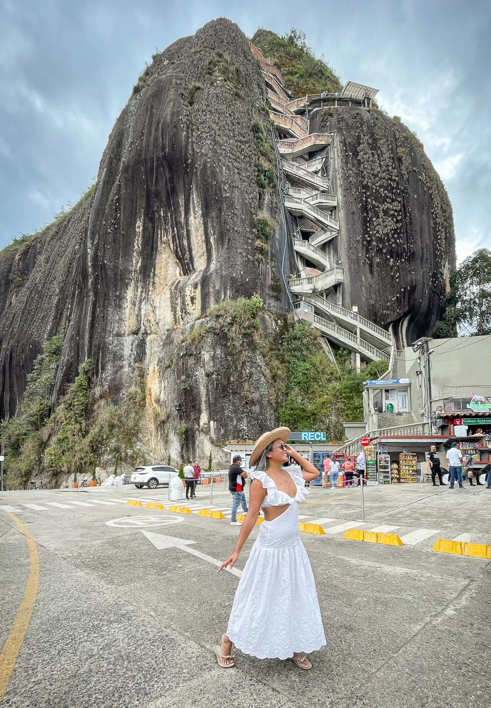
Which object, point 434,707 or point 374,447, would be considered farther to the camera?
point 374,447

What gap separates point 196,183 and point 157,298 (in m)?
9.61

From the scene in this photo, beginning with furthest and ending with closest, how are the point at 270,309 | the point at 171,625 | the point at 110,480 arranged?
the point at 270,309
the point at 110,480
the point at 171,625

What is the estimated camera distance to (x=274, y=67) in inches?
2114

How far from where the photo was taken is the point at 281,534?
3244 millimetres

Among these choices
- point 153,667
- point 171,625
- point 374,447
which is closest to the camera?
point 153,667

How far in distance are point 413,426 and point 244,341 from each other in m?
12.1

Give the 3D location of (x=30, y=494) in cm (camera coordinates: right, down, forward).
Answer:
(-1072, 703, 2208)

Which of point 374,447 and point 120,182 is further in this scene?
point 120,182

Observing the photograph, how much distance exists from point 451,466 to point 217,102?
33639 mm

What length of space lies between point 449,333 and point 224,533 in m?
38.0

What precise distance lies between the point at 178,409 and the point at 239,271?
11.1 meters

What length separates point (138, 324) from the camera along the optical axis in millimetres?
35281

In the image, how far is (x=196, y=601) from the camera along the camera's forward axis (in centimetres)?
446

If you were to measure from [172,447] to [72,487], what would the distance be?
7.88 m

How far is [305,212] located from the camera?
41312 millimetres

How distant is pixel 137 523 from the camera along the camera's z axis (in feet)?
32.7

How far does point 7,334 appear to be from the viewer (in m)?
59.3

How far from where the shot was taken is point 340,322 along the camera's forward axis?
3738cm

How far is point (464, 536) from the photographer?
26.0 feet

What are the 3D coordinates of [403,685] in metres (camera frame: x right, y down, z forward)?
(1.02, 2.15, 2.87)

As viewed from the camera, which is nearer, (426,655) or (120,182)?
(426,655)

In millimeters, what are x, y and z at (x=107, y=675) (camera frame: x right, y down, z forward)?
(-946, 2205, 3031)
